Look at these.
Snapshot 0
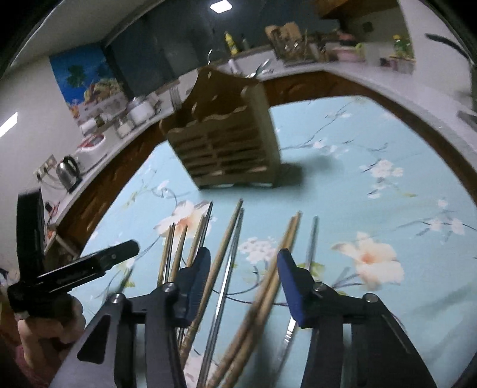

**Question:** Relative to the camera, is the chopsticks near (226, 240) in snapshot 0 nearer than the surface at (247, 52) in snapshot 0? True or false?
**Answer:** True

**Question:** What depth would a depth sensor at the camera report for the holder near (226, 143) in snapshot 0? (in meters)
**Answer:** Approximately 0.228 m

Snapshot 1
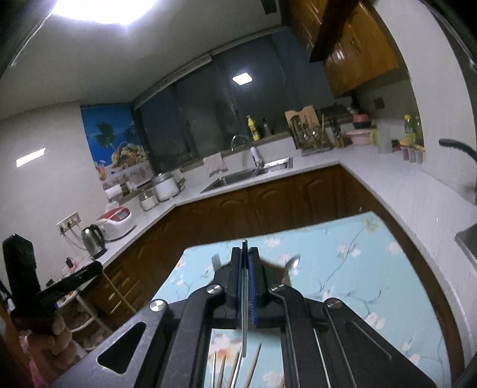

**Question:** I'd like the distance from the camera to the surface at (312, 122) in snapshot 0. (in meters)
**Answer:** Approximately 0.363 m

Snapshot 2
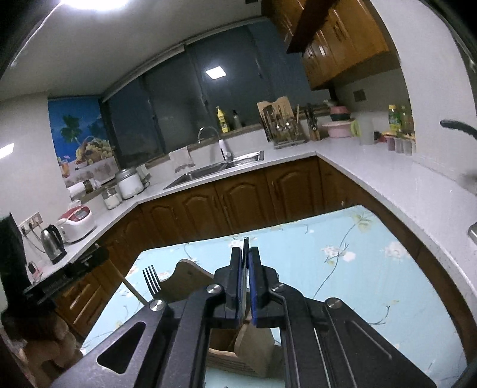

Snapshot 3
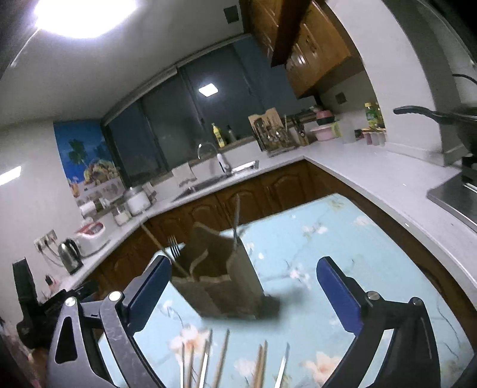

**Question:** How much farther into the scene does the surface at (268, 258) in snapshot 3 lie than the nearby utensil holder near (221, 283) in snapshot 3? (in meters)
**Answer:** Approximately 0.181 m

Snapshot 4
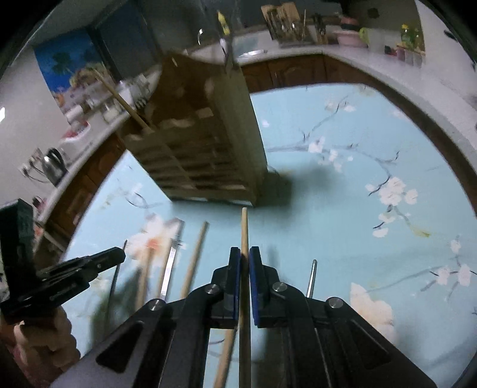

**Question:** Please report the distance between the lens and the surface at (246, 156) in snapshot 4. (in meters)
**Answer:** Approximately 0.169 m

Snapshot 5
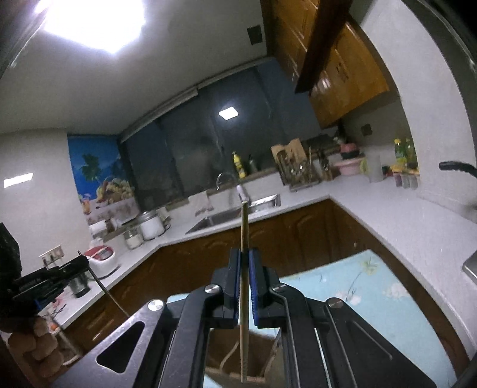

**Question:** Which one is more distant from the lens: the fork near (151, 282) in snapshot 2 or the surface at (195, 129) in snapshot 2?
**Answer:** The surface at (195, 129) in snapshot 2

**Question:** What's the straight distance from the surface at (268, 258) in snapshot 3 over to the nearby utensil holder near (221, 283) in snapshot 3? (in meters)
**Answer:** Approximately 0.207 m

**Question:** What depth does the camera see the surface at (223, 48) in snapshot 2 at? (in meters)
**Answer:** Approximately 1.394 m

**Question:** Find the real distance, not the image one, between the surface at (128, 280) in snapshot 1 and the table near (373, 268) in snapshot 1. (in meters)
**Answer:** Approximately 1.307 m

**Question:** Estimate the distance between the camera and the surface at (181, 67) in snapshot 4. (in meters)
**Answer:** Approximately 0.151 m

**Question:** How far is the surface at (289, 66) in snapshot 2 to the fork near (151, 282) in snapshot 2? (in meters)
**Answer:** Approximately 1.990 m

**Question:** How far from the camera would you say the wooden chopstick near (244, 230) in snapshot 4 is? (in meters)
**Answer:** Approximately 0.140 m

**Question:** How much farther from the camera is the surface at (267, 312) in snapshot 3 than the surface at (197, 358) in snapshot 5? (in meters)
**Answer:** 0.257 m

